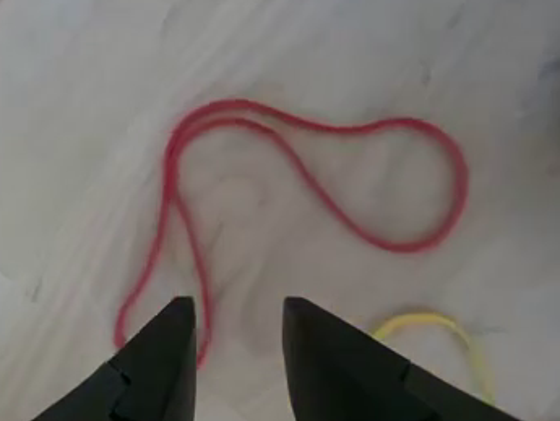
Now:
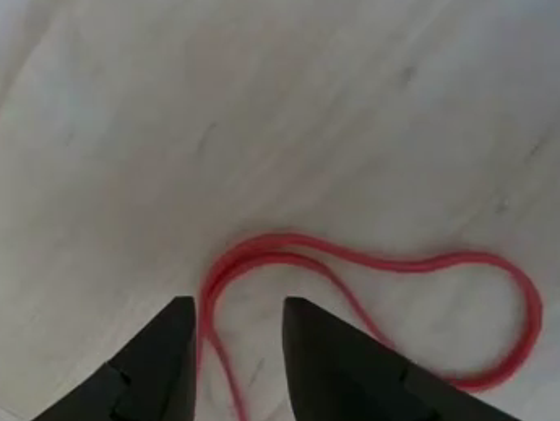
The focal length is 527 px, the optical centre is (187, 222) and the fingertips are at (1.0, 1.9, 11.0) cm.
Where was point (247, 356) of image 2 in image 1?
[207, 218]
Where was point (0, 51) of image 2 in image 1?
out of view
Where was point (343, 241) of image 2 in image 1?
[289, 107]
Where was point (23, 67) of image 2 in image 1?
out of view
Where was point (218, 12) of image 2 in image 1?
out of view
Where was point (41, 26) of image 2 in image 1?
out of view
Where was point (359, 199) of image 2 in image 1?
[300, 68]
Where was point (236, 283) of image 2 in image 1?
[197, 145]
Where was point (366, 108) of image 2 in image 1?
out of view
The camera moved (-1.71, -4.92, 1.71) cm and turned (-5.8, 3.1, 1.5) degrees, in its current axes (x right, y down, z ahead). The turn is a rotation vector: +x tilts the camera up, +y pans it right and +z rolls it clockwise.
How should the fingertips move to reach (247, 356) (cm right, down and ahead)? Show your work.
In image 1: (207, 218)
Lens distortion: small
Corrected for the turn = (207, 218) rotated by (5.8, -3.1, -1.5) degrees = (178, 164)
Parallax in y = 164 - 356 = -192 px
Pixels from centre = 164 - 222 = -58 px
Depth = (focal length * move down - pixels from centre * move ahead) / parallax = (527 * (-4.92) - (-58) * 1.71) / (-192) = (-2592.84 - (-99.18)) / (-192) = -2493.66 / (-192) = 13.0 cm
Right of the camera = (x - centre x) * depth / focal length = (247 - 187) * 13.0 / 527 = 1.5 cm
Down from the camera = (y - centre y) * depth / focal length = (356 - 222) * 13.0 / 527 = 3.3 cm
From the fingertips = (right, down, depth) - fingertips = (1.5, 3.3, 13.0) - (1.0, 1.9, 11.0) = (0.5, 1.4, 2.0) cm
Is that point where the fingertips would close? no
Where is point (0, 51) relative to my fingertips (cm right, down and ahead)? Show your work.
In image 1: out of view, so can't triangulate
Estimated depth ≈ 10.9 cm
Right of the camera = (x - centre x) * depth / focal length = (0 - 187) * 10.9 / 527 = -3.9 cm
Down from the camera = (y - centre y) * depth / focal length = (51 - 222) * 10.9 / 527 = -3.5 cm
From the fingertips = (right, down, depth) - fingertips = (-3.9, -3.5, 10.9) - (1.0, 1.9, 11.0) = (-4.9, -5.4, -0.1) cm
Is that point where the fingertips would close? no
